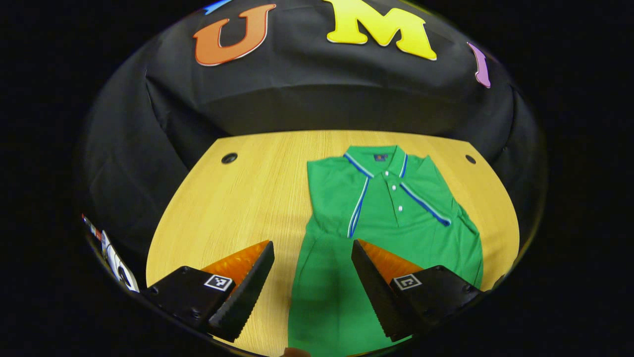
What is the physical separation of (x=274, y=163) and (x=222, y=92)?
312 millimetres

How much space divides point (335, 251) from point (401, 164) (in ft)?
0.91

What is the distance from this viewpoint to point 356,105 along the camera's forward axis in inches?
15.62

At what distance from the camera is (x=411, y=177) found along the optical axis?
0.31m

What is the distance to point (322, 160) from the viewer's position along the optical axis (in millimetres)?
370

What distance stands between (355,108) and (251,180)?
0.36 meters

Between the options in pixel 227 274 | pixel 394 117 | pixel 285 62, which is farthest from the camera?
pixel 394 117

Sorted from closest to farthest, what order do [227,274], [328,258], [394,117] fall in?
[227,274] → [328,258] → [394,117]

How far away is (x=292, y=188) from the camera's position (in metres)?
0.32

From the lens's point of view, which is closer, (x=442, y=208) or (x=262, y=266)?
(x=262, y=266)

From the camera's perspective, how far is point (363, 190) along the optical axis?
296 mm

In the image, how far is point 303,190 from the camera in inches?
12.22

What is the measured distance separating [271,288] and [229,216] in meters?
0.17

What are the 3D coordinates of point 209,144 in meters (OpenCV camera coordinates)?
(-0.415, -0.164, 0.506)

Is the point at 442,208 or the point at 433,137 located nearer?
the point at 442,208

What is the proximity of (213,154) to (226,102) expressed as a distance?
7.53 inches

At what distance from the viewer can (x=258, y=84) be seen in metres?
0.34

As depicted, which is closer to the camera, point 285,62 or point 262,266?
point 262,266

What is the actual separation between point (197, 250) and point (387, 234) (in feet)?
1.09

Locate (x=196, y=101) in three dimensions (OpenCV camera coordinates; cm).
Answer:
(-39.1, -29.9, 34.5)

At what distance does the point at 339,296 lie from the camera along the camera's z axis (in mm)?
156

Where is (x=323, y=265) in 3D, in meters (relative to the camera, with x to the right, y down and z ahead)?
(0.011, 0.134, 0.196)

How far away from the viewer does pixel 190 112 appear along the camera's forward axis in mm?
374
